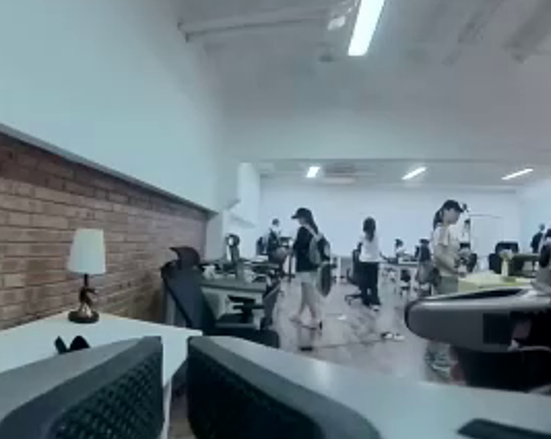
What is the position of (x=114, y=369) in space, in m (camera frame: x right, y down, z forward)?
(-0.045, 0.047, 0.081)

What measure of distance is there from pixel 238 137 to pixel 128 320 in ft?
9.41

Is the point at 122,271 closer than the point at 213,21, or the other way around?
the point at 122,271

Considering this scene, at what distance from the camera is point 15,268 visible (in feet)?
2.79

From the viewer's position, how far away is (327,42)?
2832 millimetres

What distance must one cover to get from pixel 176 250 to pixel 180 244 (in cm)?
82.6

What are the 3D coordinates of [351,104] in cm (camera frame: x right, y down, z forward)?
(93.6, -131.8, 364.4)

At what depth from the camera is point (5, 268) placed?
0.80 meters

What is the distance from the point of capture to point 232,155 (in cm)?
366.3

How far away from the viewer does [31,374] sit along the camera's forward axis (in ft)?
0.22

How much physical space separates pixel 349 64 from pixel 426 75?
96.1 cm

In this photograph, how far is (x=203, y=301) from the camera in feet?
7.14

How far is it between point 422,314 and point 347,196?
193.98 inches

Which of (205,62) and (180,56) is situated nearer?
(180,56)

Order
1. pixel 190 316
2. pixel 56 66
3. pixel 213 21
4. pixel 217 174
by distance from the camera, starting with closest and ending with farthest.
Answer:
pixel 56 66 < pixel 190 316 < pixel 213 21 < pixel 217 174

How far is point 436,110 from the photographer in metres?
3.69

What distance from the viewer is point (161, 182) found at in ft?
6.23

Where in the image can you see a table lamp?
(87,273)
